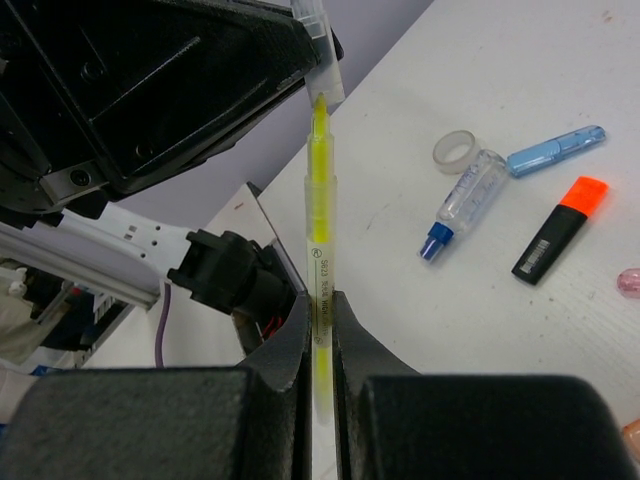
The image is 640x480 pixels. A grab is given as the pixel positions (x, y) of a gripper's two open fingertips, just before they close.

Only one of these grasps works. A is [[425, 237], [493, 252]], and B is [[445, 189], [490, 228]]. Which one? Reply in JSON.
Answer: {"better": "B", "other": "off_balance"}

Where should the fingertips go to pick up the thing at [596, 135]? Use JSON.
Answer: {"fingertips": [[442, 193], [520, 188]]}

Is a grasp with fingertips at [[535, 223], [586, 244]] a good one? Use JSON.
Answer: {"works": true}

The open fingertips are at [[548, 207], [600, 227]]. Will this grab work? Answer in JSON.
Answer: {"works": true}

